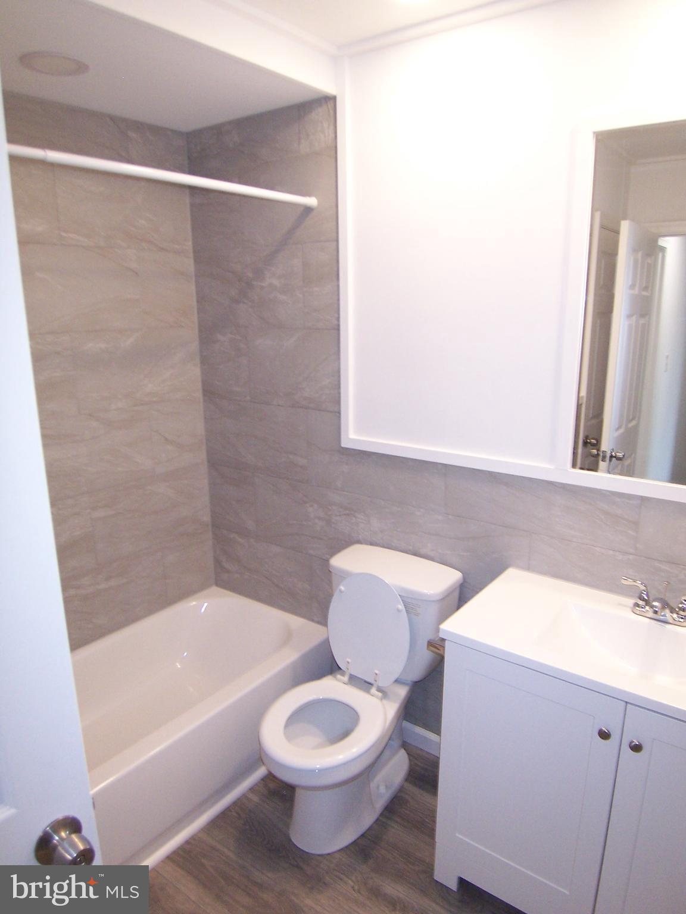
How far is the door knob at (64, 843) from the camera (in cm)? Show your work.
Edges: (34, 851), (95, 851)
Real size ~ 8.6 cm
Apparent size = 95 - 34 = 61 px
Focal length ~ 610 px
Distance = focal length * real size / apparent size = 610 * 8.6 / 61 = 86.0 cm
